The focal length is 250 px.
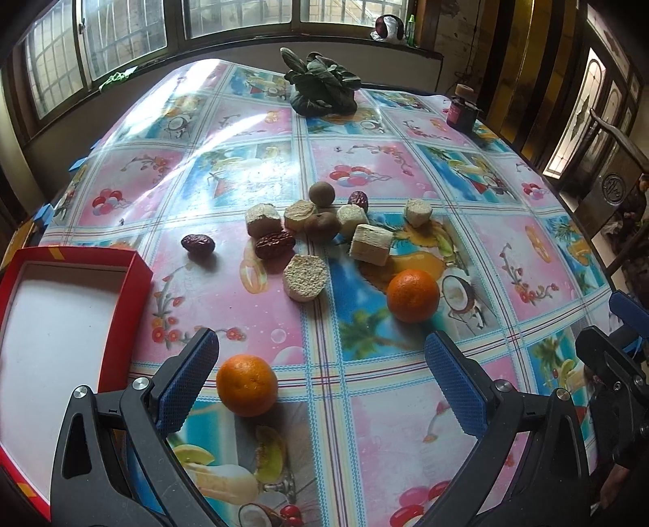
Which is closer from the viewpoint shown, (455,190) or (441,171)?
(455,190)

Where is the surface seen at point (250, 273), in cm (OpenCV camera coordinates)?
(-5.2, 0.6, 17.7)

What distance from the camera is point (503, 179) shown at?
0.930 feet

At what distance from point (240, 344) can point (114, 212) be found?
0.763ft

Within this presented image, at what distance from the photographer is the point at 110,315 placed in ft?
0.47

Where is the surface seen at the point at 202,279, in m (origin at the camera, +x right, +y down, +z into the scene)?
(-0.089, 0.010, 0.173)

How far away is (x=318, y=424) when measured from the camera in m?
0.12

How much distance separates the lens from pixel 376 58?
908 millimetres

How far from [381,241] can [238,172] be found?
0.18m

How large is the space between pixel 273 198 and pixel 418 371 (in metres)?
0.19

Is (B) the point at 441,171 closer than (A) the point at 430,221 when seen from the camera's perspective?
No

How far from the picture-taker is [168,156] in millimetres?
265

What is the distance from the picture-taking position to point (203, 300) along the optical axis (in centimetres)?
16.3

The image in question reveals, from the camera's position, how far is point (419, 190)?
0.797 feet

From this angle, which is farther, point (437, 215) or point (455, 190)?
point (455, 190)

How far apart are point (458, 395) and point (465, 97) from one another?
0.49 m

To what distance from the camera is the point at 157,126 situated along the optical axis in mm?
270
